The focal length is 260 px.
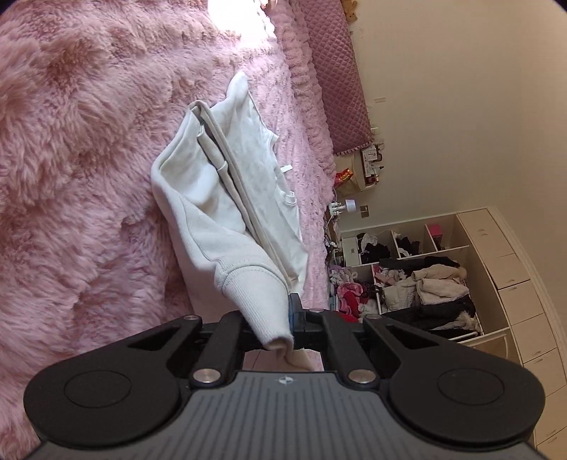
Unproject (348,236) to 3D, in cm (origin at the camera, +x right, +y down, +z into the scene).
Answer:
(78.0, 1.0, 317.8)

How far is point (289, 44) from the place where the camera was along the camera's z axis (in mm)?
1267

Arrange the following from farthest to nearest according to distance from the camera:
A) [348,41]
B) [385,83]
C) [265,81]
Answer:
[385,83], [348,41], [265,81]

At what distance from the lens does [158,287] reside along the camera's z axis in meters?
0.17

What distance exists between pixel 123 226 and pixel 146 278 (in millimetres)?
40

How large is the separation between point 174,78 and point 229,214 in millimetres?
176

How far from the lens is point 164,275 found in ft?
0.60

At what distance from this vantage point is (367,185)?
2.46 meters

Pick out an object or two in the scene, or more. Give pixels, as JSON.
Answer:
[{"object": "knitted band", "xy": [262, 304]}]

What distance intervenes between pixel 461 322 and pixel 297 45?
251.2 centimetres

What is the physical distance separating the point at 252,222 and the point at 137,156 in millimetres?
228

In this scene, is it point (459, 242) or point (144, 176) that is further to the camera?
point (459, 242)

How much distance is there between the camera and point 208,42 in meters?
0.29

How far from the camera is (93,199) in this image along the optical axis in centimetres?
12.7

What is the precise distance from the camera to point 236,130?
36.8 centimetres

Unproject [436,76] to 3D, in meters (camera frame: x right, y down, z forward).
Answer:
(1.379, -1.452, 1.793)

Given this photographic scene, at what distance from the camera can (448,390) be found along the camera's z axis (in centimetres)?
4.8

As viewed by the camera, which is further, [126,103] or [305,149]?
[305,149]
